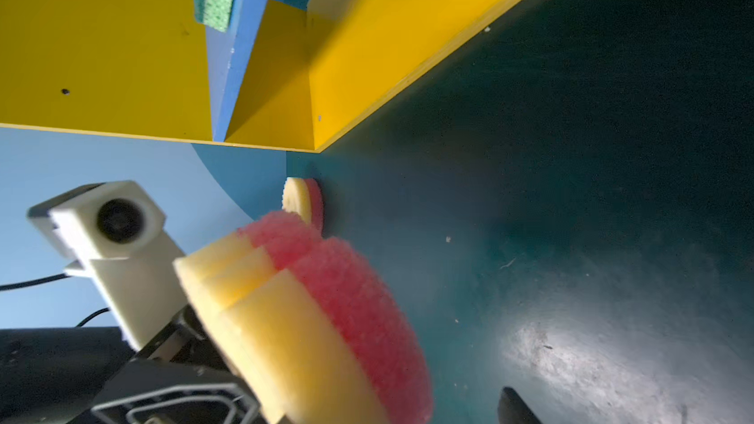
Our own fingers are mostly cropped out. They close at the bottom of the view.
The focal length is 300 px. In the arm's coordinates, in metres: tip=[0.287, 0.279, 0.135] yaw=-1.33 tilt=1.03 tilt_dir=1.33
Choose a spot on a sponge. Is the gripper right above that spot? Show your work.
Sponge: pixel (303, 320)
Where the gripper would land: (397, 404)
Error right in the image ≈ -0.012 m
Error up in the image ≈ 0.027 m
Image right, in the arm's axes = (cos(yaw), sin(yaw)) = (cos(-1.33), sin(-1.33)) = (0.238, -0.971)
Image up, in the arm's axes = (-sin(yaw), cos(yaw)) = (0.971, 0.238)
Move = error right × image right + error up × image up = -0.012 × (0.238, -0.971) + 0.027 × (0.971, 0.238) = (0.023, 0.018) m
New position = tip + move = (0.287, 0.279) + (0.023, 0.018) = (0.310, 0.297) m
Length of the move = √(0.023² + 0.018²) = 0.029 m
Lined up (within 0.02 m)? 0.029 ≥ 0.02, so no
